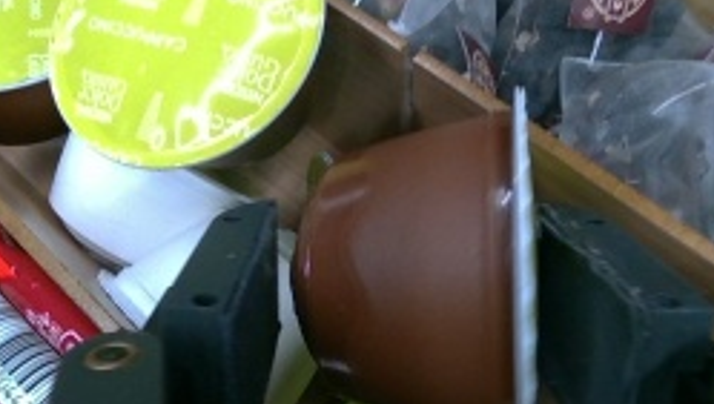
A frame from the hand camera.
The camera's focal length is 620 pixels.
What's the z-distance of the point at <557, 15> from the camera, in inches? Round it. 6
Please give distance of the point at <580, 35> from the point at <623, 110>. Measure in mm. 23
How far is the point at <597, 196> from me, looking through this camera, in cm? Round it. 10
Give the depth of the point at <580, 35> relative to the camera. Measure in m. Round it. 0.14
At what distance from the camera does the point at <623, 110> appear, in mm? 130
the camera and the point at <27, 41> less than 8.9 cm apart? no
